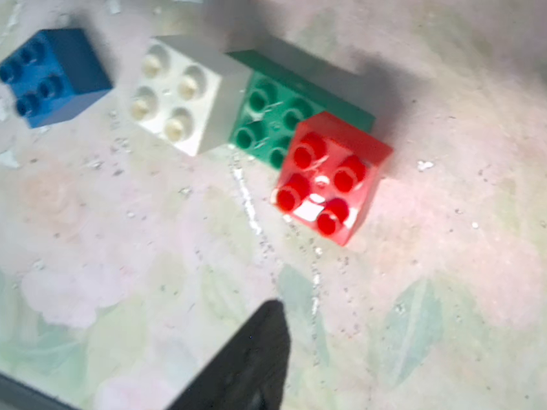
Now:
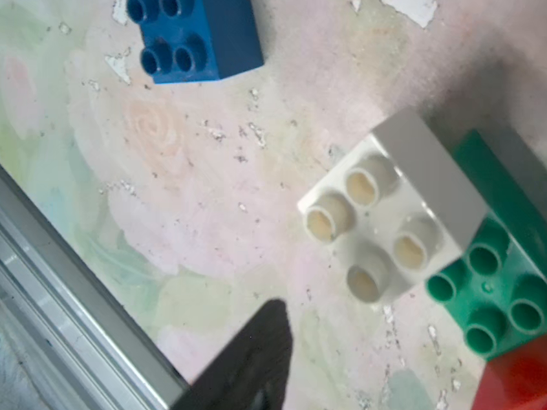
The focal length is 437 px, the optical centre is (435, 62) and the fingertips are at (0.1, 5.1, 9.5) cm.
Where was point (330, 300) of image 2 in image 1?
[215, 247]
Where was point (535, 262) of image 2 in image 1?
[296, 92]
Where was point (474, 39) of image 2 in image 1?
out of view
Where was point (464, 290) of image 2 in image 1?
[264, 138]
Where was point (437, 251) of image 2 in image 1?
[211, 90]
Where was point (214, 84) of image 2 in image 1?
[83, 122]
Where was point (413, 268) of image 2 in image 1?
[218, 127]
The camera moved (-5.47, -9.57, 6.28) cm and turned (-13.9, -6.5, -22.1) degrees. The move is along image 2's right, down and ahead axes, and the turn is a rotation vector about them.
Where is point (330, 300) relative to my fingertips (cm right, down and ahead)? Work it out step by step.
In image 1: (215, 247)
Lens distortion: small
Corrected for the turn = (215, 247) rotated by (13.9, 6.5, 22.1) degrees = (253, 52)
Parallax in y = 52 - 300 = -248 px
Pixels from centre = 52 - 62 = -10 px
Depth = (focal length * move down - pixels from centre * move ahead) / parallax = (437 * (-9.57) - (-10) * 6.28) / (-248) = (-4182.09 - (-62.8)) / (-248) = -4119.29 / (-248) = 16.6 cm
Right of the camera ≈ -4.0 cm
Down from the camera ≈ 8.4 cm
Offset = (right, down, depth) - fingertips = (-4.0, 8.4, 16.6) - (0.1, 5.1, 9.5) = (-4.1, 3.3, 7.1) cm
Would closing now pinch that exact spot? no
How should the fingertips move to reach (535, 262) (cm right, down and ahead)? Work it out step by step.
In image 1: (296, 92)
Lens distortion: small
Corrected for the turn = (296, 92) rotated by (13.9, 6.5, 22.1) degrees = (364, -57)
Parallax in y = -57 - 262 = -319 px
Pixels from centre = -57 - 62 = -119 px
Depth = (focal length * move down - pixels from centre * move ahead) / parallax = (437 * (-9.57) - (-119) * 6.28) / (-319) = (-4182.09 - (-747.32)) / (-319) = -3434.77 / (-319) = 10.8 cm
Right of the camera ≈ 2.5 cm
Down from the camera ≈ 4.6 cm
Offset = (right, down, depth) - fingertips = (2.5, 4.6, 10.8) - (0.1, 5.1, 9.5) = (2.4, -0.5, 1.3) cm
Would closing now pinch that exact spot? maybe
